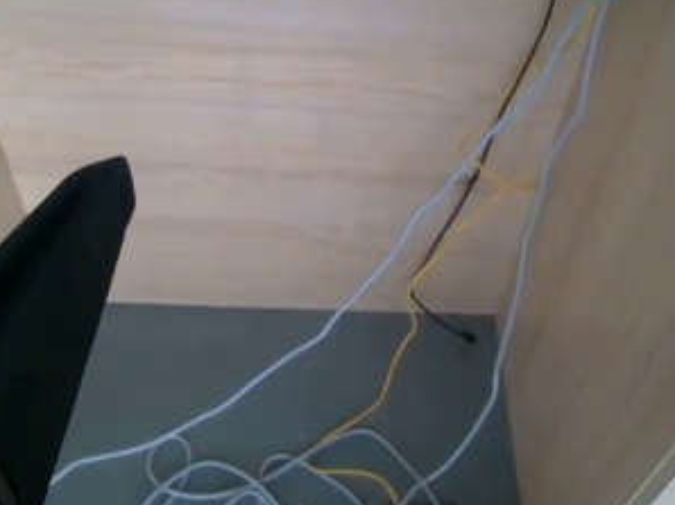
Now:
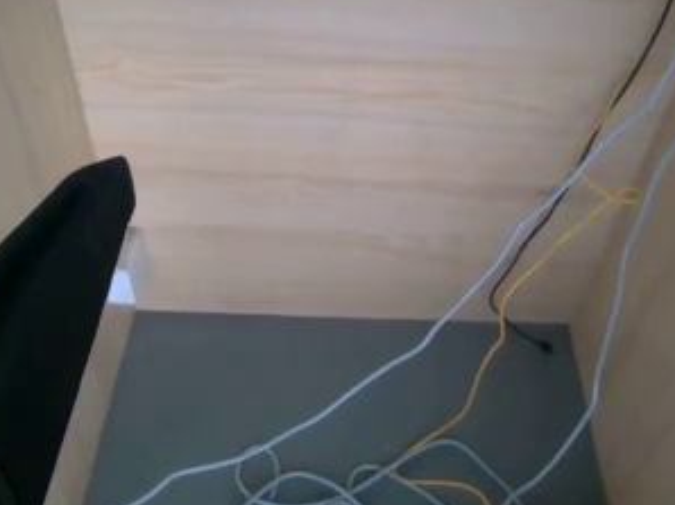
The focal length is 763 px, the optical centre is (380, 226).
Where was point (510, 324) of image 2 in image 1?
[431, 315]
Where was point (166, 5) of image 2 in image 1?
out of view
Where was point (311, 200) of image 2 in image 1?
[221, 189]
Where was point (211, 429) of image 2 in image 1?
[126, 416]
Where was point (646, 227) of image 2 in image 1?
[550, 217]
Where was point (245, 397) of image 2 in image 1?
[162, 385]
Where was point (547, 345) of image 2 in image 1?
[470, 335]
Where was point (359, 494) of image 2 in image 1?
[268, 483]
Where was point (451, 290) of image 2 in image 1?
[373, 281]
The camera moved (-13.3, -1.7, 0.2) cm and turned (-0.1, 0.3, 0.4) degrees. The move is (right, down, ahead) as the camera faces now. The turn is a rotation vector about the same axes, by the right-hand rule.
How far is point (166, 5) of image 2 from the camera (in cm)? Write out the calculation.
Same point in image 1: out of view, so can't triangulate
Depth by eye ≈ 83.6 cm
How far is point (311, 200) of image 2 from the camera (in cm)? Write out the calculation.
Same point in image 1: (221, 189)
Lens distortion: small
Without the rotation = (221, 189) rotated by (0.1, -0.3, -0.4) degrees = (217, 189)
Shift in x = 217 − 311 = -94 px
Pixels from centre = 217 − 380 = -163 px
Depth = (focal length × move right − pixels from centre × move ahead) ÷ shift = (763 × (-13.3) − (-163) × 0.2) ÷ (-94) = (-10147.9 − (-32.6)) ÷ (-94) = -10115.3 ÷ (-94) = 107.6 cm
